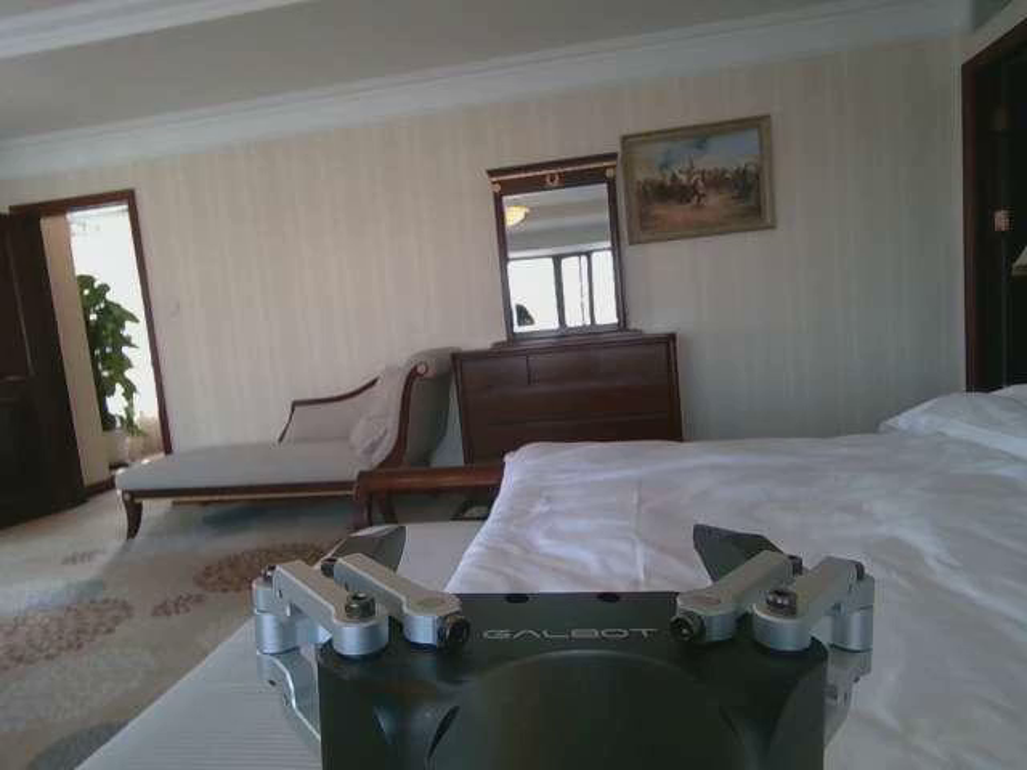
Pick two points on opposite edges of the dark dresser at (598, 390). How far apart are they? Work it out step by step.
Physical size ≈ 114.0 cm
Endpoints: (460, 406), (678, 382)
Apparent size = √((678 − 460)² + (406 − 382)²) = 219 px
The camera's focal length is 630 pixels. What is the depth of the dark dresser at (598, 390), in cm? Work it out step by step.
Distance from the camera = focal length × physical size / apparent size = 630 × 114.0 / 219 = 327.9 cm
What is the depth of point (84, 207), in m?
4.105
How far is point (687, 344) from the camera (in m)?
3.623
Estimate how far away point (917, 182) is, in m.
3.343
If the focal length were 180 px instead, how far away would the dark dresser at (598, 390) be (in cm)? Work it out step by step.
Distance from the camera = focal length × physical size / apparent size = 180 × 114.0 / 219 = 93.7 cm
